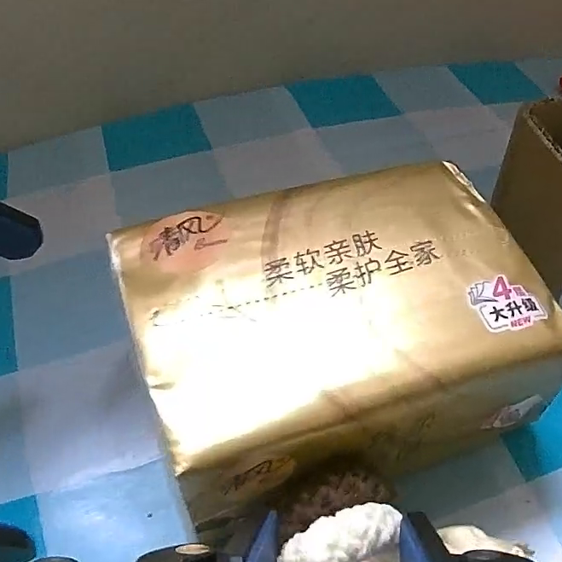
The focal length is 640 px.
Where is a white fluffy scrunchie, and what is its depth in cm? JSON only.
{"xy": [330, 559], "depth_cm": 13.5}
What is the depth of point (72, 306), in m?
0.26
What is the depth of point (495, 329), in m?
0.19
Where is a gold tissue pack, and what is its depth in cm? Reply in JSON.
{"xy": [334, 327], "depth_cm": 18.2}
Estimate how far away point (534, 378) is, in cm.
19.7
